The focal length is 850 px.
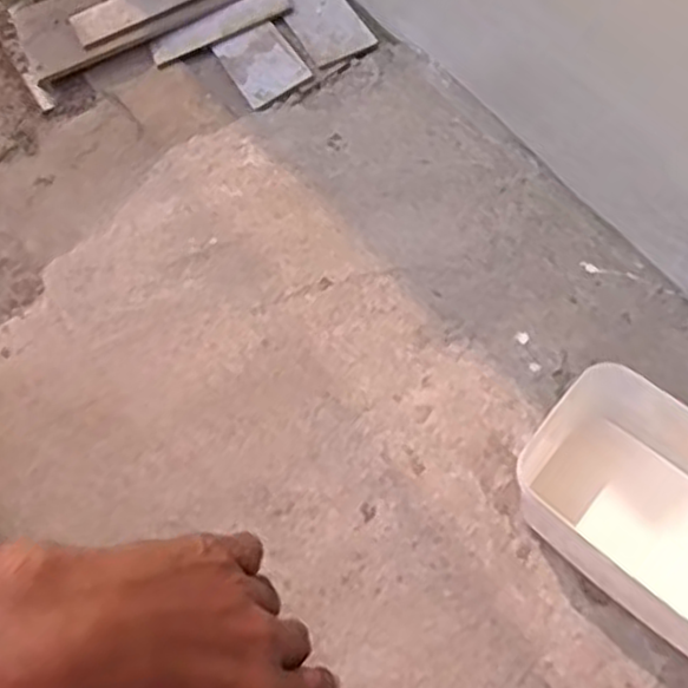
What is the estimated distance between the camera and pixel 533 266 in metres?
0.866

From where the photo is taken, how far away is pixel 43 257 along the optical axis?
38.50 inches

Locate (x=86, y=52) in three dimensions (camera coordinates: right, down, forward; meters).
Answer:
(-0.348, -0.391, 1.093)

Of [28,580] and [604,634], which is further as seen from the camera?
[604,634]

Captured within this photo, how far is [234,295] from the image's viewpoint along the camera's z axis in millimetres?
887

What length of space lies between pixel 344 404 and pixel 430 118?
36.9 centimetres

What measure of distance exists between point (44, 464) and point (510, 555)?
42.8cm

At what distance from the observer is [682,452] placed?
0.715 meters

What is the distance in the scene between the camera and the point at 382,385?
2.712 ft

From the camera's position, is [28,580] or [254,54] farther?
[254,54]

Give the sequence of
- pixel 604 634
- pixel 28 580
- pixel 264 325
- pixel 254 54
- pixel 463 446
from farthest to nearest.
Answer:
pixel 254 54
pixel 264 325
pixel 463 446
pixel 604 634
pixel 28 580

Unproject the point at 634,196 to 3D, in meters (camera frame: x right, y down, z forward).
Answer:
(0.283, -0.144, 0.813)

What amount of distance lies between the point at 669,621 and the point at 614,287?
0.310 m

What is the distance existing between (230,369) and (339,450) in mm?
137

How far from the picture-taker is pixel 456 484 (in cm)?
77.3

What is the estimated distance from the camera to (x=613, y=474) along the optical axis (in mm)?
741

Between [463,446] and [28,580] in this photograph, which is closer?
[28,580]

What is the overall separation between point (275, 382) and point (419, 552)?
20.3 centimetres

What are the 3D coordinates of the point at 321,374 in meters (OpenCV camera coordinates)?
(-0.021, 0.025, 0.839)

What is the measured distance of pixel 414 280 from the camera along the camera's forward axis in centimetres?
87.6

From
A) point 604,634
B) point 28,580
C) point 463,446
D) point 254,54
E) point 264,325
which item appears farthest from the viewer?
point 254,54

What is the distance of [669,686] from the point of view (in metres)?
0.683

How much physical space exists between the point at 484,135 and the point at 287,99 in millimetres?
254
